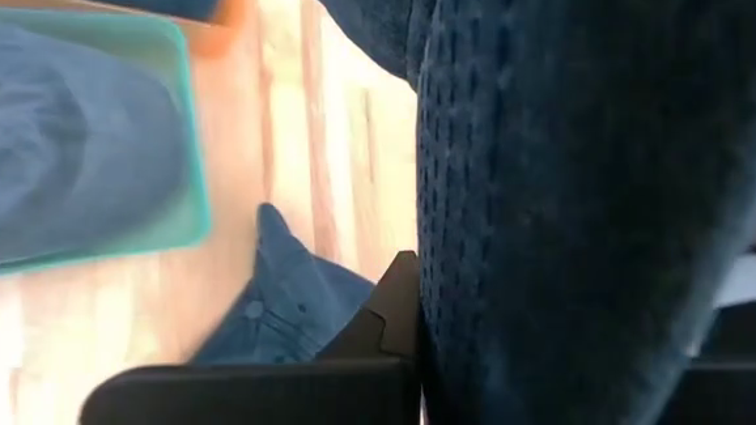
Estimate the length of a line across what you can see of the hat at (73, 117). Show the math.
Physical size ≈ 15.3 cm
Edge pixels: (73, 43), (73, 250)
Apparent size = 250 − 43 = 207 px
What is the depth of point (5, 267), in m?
0.27
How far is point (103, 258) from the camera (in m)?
0.35
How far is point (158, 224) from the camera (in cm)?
35.8
